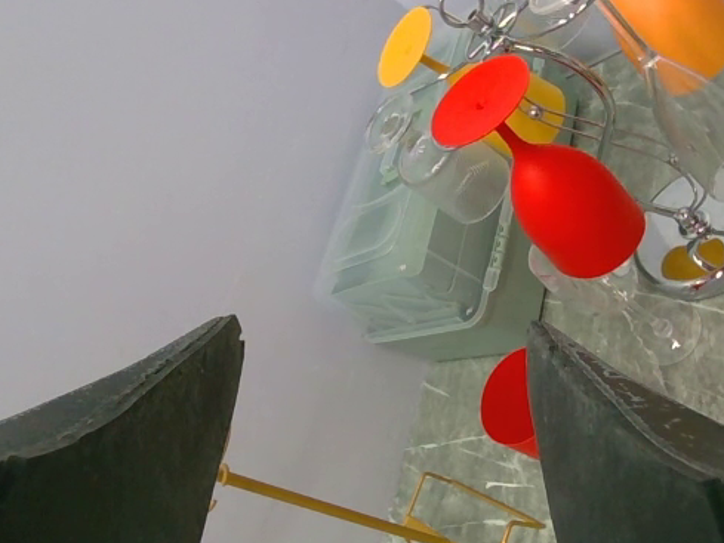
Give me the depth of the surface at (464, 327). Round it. 69 centimetres.
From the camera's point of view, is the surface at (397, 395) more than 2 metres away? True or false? False.
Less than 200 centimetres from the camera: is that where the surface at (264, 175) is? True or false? True.
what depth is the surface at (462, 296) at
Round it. Roughly 68 centimetres.
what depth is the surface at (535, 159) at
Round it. The depth is 43 centimetres.
